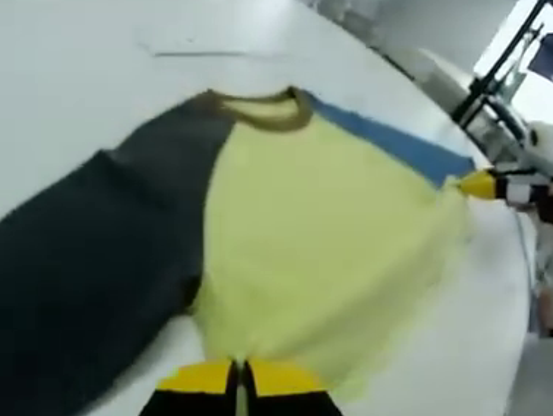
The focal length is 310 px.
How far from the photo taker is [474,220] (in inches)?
16.26

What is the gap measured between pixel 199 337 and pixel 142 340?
0.032 m

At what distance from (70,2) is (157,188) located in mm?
495

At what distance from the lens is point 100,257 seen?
0.154m

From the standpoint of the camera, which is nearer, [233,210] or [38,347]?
[38,347]

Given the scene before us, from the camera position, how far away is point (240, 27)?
0.509m

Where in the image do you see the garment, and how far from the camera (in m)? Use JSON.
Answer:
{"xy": [315, 221], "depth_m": 0.244}

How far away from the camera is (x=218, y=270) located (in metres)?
0.178

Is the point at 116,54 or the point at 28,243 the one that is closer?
the point at 28,243

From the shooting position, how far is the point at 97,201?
6.91 inches

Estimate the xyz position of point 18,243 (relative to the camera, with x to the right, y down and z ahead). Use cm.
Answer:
(-14.9, 1.9, 13.4)

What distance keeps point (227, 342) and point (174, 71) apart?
0.297 metres

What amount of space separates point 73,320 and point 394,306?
0.717 feet

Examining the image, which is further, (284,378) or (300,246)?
(300,246)

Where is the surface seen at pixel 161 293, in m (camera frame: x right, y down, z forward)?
(-0.061, 0.045, 0.153)

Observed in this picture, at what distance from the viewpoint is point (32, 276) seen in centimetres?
12.8

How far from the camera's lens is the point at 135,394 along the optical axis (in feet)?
0.399

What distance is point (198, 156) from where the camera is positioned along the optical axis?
9.35 inches
